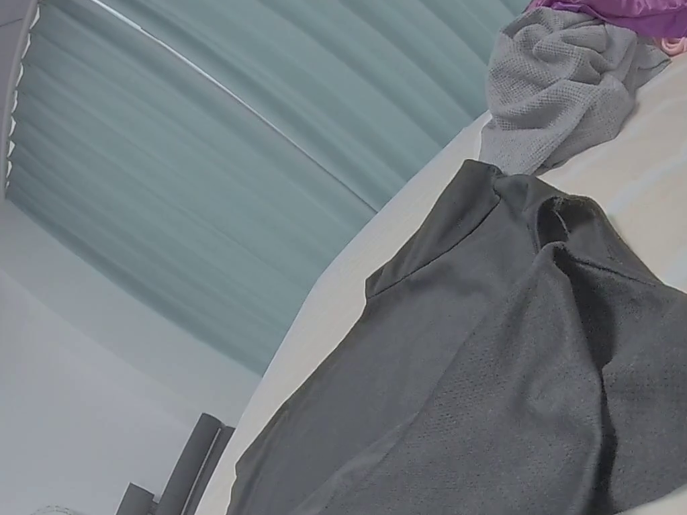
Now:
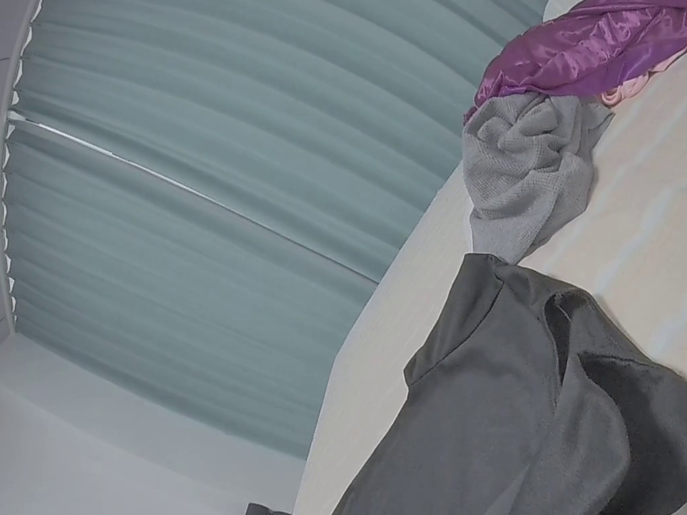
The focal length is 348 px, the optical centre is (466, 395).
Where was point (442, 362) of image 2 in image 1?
[409, 276]
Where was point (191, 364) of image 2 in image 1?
[170, 259]
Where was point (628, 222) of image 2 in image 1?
[664, 147]
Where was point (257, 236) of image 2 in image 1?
[266, 137]
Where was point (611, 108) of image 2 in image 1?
[669, 56]
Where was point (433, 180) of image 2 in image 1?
[462, 119]
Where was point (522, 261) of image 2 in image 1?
[528, 174]
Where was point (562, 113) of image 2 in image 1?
[614, 40]
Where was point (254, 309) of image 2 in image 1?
[246, 213]
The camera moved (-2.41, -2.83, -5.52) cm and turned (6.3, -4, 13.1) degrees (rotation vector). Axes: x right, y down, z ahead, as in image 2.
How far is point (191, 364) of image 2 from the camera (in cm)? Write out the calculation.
Match in image 1: (170, 259)
Lens distortion: too large to triangulate
Estimated depth ≈ 186.4 cm
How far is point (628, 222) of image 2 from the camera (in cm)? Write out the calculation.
Match in image 1: (664, 147)
Lens distortion: too large to triangulate
Estimated depth ≈ 23.4 cm
